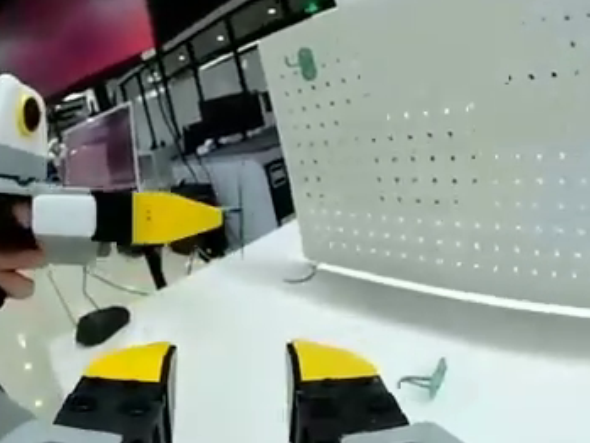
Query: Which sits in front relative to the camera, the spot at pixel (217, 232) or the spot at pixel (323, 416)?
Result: the spot at pixel (323, 416)
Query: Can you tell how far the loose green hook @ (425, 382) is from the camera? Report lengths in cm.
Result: ~30.8 cm
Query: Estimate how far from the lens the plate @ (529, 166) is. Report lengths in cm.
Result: ~30.6 cm
